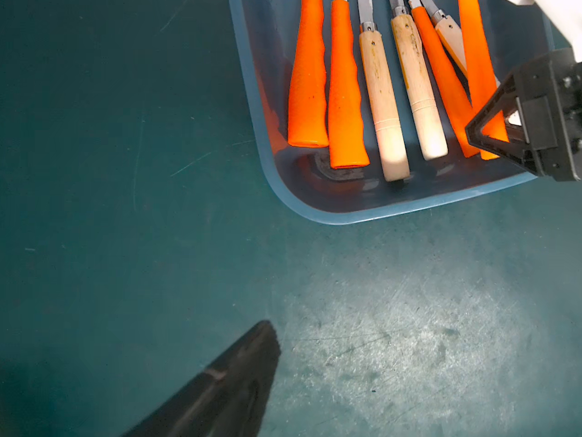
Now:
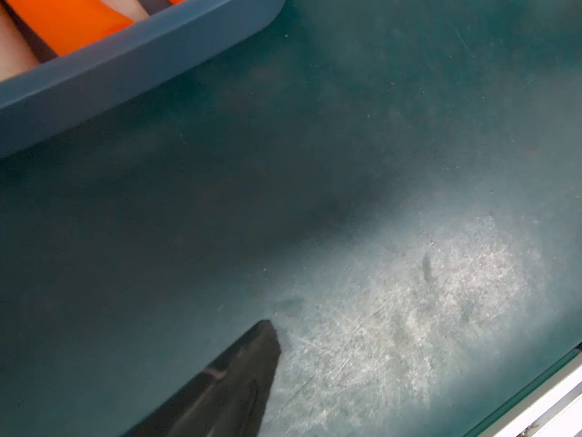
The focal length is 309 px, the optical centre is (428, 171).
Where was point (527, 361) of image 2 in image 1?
[568, 432]
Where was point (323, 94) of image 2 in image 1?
[506, 211]
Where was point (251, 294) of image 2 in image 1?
[436, 318]
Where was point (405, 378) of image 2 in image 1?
[497, 409]
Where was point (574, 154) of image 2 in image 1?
out of view
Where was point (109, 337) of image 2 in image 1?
[364, 313]
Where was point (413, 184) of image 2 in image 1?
[536, 285]
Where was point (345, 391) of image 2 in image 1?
[464, 401]
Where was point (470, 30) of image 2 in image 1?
out of view
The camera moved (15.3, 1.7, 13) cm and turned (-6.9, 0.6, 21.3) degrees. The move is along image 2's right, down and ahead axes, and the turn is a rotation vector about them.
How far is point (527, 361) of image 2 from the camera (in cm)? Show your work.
In image 1: (568, 432)
Lens distortion: small, but non-square pixels can throw off triangulation
Estimated depth ≈ 23.6 cm
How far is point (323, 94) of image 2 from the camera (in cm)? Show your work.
In image 1: (506, 211)
Lens distortion: small
Without the rotation = (506, 211) rotated by (6.9, -0.6, -21.3) degrees = (505, 144)
Disparity in x = 505 - 323 = 182 px
Pixels from centre = 505 - 428 = 77 px
Depth = (focal length * move right - pixels from centre * move ahead) / disparity = (309 * 15.3 - 77 * 13) / 182 = (4727.7 - 1001) / 182 = 3726.7 / 182 = 20.5 cm
